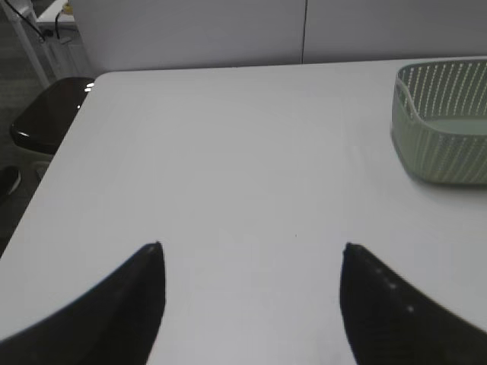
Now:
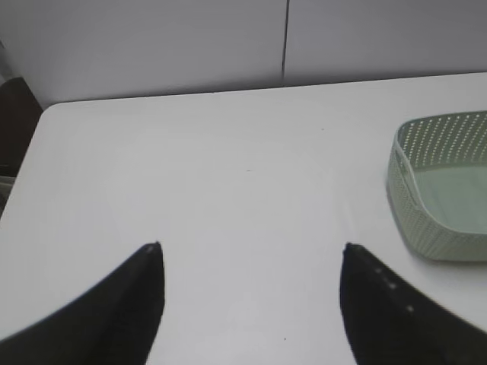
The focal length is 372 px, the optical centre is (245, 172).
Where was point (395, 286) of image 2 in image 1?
on the gripper
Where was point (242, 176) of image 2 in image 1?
[265, 121]
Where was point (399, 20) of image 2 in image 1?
[403, 6]
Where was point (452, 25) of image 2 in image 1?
[450, 12]
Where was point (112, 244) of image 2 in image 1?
[153, 162]
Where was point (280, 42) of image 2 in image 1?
[301, 22]
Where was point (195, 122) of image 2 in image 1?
[225, 85]
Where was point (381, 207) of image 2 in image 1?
[387, 145]
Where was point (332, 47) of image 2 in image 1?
[345, 29]
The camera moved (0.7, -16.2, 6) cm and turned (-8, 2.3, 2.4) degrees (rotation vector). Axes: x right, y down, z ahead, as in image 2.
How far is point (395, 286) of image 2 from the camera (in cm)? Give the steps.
Match in image 1: it moves with the camera, so can't triangulate
Depth ≈ 9.0 cm
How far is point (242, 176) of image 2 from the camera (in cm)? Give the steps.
Match in image 1: (265, 121)
Lens distortion: small
Without the rotation = (265, 121) rotated by (8, -2.3, -2.4) degrees = (247, 66)
Parallax in y = 66 − 176 = -110 px
Pixels from centre = 66 − 172 = -106 px
Depth = (focal length × move down − pixels from centre × move ahead) / parallax = (372 × (-16.2) − (-106) × 6) / (-110) = (-6026.4 − (-636)) / (-110) = -5390.4 / (-110) = 49.0 cm
